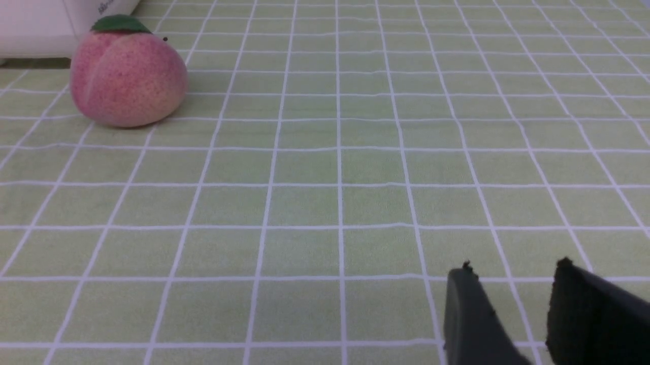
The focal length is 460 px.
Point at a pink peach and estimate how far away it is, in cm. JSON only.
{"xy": [127, 67], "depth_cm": 31.5}
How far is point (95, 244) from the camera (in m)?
0.276
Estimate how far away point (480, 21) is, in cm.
50.6
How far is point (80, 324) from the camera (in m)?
0.237
